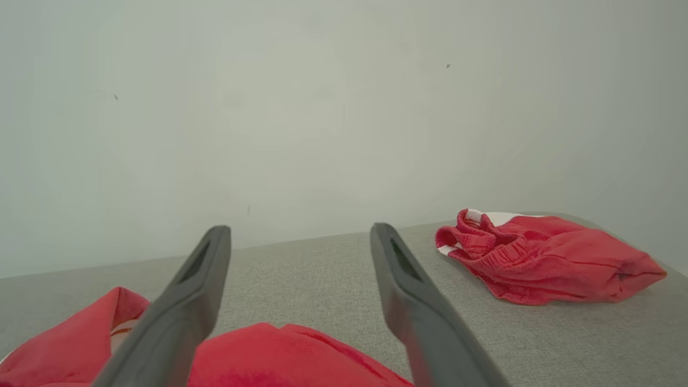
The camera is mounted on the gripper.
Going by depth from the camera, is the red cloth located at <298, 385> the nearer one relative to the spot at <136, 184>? Yes
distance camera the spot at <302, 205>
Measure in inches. The range from the camera to the spot at <302, 205> is 26.3 inches.
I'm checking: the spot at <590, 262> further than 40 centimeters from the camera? No
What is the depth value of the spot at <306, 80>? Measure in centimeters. The spot at <306, 80> sits 60.4 centimeters from the camera.
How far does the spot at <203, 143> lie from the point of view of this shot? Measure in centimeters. The range from the camera to the spot at <203, 143> is 62.7 centimeters.
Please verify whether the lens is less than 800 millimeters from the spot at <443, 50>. Yes
